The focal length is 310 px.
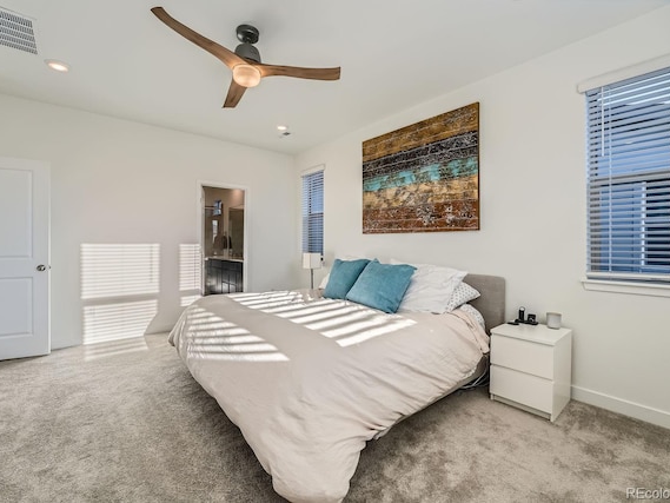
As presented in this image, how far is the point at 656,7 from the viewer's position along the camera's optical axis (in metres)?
2.10

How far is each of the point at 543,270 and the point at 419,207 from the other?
1.28 meters

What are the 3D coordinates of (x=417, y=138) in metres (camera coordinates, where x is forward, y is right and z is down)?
(3.42, 0.89, -1.23)

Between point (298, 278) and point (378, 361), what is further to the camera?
point (298, 278)

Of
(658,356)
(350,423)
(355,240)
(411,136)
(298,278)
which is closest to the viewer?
(350,423)

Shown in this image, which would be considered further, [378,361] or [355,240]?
[355,240]

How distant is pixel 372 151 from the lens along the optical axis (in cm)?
393

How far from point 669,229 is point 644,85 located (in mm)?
992

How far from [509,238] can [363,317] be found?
152 cm

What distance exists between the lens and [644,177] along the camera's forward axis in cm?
217

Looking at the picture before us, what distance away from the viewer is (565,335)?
2.31 metres

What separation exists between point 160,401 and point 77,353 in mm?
1761

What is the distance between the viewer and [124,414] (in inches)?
84.0

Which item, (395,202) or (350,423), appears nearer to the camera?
(350,423)

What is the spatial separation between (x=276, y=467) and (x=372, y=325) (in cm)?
106

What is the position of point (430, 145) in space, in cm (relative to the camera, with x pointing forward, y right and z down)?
(331, 100, -111)

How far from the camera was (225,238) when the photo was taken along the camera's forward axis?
23.3 ft

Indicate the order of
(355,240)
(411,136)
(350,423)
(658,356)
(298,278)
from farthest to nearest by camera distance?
(298,278) > (355,240) > (411,136) > (658,356) > (350,423)

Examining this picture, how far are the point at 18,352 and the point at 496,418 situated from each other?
4.50m

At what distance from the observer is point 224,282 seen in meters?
5.86

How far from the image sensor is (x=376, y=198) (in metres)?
3.89

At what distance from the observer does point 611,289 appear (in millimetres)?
2286

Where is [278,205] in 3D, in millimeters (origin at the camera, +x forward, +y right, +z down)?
(5174, -950, -766)
